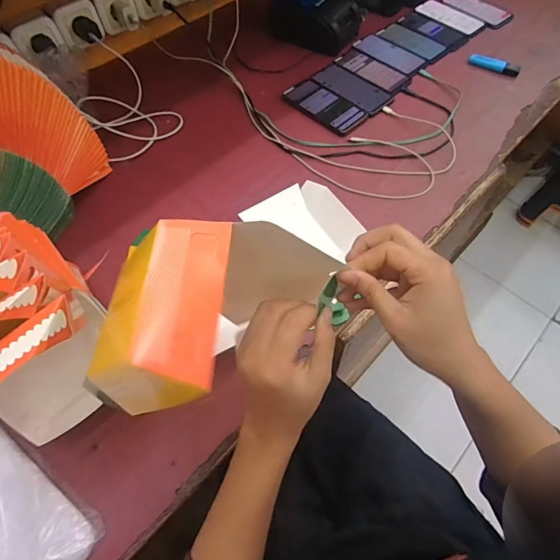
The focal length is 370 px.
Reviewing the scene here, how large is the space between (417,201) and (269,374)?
1.481ft

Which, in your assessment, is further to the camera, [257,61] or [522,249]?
[522,249]

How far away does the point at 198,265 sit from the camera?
0.771 ft

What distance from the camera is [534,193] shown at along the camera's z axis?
5.207 feet

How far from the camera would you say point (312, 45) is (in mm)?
793

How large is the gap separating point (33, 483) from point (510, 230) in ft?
5.730

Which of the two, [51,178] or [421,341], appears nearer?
[421,341]

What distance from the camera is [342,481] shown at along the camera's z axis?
0.555 meters

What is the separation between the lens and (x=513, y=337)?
54.96 inches

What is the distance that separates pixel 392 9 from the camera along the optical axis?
103.2 centimetres

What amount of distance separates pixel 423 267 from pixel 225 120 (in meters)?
0.588

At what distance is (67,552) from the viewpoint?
1.361 ft

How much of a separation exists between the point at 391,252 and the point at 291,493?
1.412 feet

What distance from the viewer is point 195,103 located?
2.423ft

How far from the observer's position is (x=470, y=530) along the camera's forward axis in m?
0.470

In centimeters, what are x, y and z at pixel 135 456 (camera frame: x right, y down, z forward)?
(-16.8, 20.1, 46.3)

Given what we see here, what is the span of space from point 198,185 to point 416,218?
371 millimetres

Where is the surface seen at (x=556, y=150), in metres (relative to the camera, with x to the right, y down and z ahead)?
(1.209, -0.574, 1.549)

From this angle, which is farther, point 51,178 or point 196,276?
point 51,178

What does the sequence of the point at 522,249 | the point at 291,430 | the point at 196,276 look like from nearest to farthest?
the point at 196,276, the point at 291,430, the point at 522,249

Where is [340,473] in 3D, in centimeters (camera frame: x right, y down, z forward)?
(8.6, 26.6, 55.9)

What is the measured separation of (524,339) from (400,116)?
3.593ft

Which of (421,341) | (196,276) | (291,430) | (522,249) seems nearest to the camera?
(196,276)
